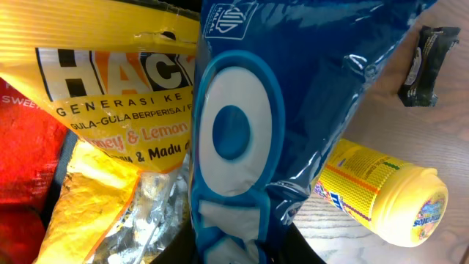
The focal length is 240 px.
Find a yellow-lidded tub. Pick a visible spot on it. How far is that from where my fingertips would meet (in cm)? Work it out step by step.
Where the fingertips would meet: pixel (233, 216), depth ≈ 9.5 cm
Yellow-lidded tub: pixel (390, 191), depth ≈ 15.3 cm
Forward = object depth − fingertip depth = 15.3 − 9.5 = 5.8 cm
Right of the fingertips ≈ 10.1 cm
Down from the fingertips ≈ 0.5 cm
Total distance = √(forward² + right² + down²) = √(5.8² + 10.1² + 0.5²) = 11.7 cm
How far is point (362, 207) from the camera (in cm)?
16.6
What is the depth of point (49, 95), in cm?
8.3
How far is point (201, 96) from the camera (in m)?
0.062
